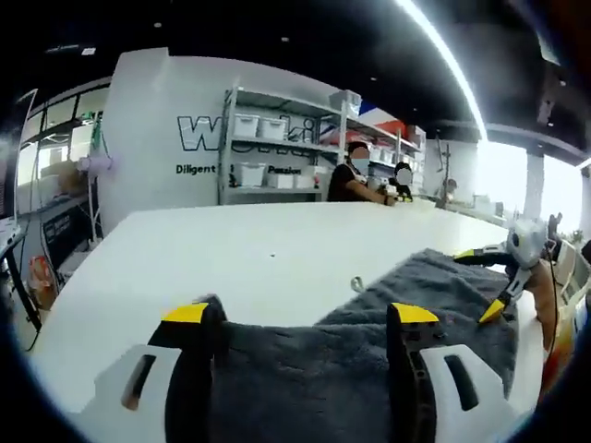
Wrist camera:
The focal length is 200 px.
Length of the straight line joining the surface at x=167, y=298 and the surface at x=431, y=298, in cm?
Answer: They're about 43cm apart.
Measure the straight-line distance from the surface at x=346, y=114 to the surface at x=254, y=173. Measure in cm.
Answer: It's about 160cm.
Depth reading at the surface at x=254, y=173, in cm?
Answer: Maybe 218cm.
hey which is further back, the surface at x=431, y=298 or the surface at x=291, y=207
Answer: That's the surface at x=291, y=207.
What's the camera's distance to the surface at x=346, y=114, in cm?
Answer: Depth: 248cm.
